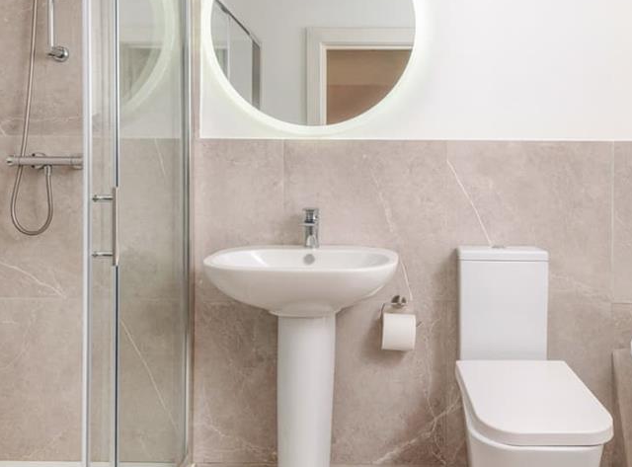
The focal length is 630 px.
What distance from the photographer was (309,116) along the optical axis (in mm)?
2287

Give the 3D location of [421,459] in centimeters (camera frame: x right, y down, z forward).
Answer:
(38, 82, 226)

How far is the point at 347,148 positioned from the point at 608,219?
958mm

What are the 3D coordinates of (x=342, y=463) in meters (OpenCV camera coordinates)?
(0.10, 0.84, 2.30)

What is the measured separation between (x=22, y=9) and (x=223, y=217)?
3.01 feet

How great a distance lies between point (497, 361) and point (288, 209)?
89 cm

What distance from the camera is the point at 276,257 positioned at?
7.06ft

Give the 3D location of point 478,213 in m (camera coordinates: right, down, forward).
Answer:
(0.58, -0.07, 2.20)

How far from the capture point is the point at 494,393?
1674mm

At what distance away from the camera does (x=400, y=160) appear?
223cm

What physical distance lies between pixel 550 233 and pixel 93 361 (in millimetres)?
1511

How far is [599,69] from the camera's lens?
84.3 inches

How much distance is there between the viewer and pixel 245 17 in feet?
7.61

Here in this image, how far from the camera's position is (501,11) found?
218 centimetres

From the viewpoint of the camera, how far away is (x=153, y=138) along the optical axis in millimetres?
1969

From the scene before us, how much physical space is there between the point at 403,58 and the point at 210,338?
1.22 m

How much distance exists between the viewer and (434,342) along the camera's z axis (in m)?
2.24

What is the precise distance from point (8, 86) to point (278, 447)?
1.47 m
